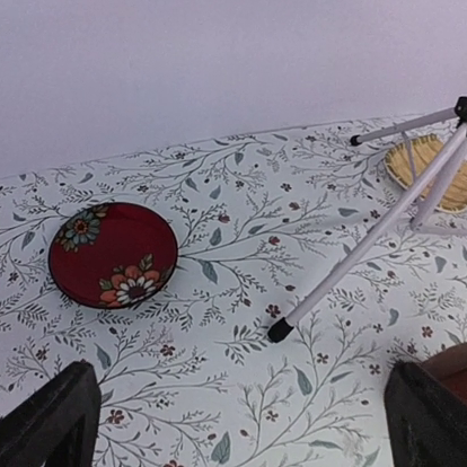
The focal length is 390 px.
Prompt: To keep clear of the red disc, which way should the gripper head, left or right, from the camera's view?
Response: Right.

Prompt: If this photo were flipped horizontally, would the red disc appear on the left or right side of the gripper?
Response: Right.

